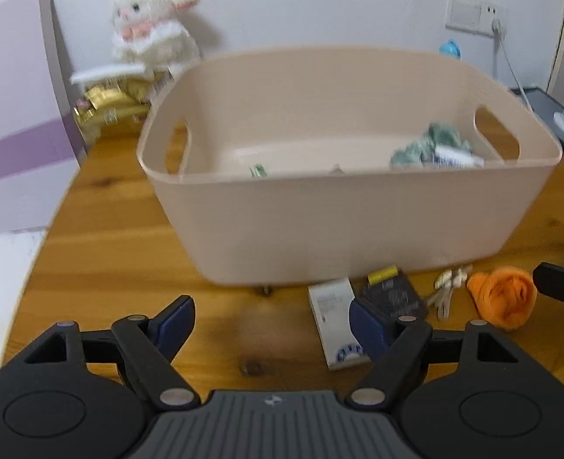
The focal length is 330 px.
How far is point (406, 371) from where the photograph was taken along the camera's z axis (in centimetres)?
7.0

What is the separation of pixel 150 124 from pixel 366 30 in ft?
1.78

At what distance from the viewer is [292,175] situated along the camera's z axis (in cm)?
15.4

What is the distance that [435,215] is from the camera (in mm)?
186

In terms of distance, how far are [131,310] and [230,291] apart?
0.281 feet

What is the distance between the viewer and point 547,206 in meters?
0.30

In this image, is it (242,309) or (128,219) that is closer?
(242,309)

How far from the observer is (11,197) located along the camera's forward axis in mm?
587

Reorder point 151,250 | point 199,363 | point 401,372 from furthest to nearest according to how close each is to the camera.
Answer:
point 151,250
point 199,363
point 401,372

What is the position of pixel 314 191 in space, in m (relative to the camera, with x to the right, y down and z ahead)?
(0.016, -0.019, 0.163)

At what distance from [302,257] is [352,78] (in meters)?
0.21

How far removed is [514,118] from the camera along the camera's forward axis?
0.23 m

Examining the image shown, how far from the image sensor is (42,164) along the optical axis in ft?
1.81

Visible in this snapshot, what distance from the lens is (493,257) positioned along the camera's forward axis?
0.26m

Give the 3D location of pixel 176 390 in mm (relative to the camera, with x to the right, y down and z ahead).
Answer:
(-23, 35, 62)

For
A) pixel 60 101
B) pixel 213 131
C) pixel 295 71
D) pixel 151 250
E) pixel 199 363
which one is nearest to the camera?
pixel 199 363

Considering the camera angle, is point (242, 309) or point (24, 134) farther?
point (24, 134)

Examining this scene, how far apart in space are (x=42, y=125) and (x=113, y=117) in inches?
10.50

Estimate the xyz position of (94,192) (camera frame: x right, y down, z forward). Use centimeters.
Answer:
(-22.7, -4.4, 34.7)

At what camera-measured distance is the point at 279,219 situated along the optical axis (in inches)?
7.12

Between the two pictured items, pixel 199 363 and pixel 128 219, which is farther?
pixel 128 219

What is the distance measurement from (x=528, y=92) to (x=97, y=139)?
0.95 meters

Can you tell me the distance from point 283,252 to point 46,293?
239mm
